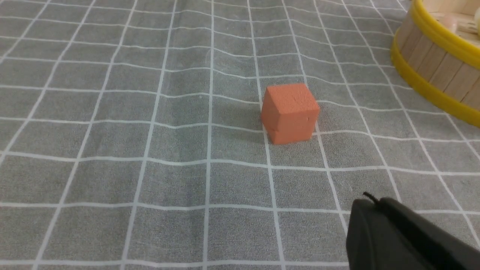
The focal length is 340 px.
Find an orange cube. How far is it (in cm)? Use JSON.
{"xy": [290, 108], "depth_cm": 26.7}
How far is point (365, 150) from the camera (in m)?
0.291
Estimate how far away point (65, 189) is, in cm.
23.0
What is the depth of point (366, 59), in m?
0.397
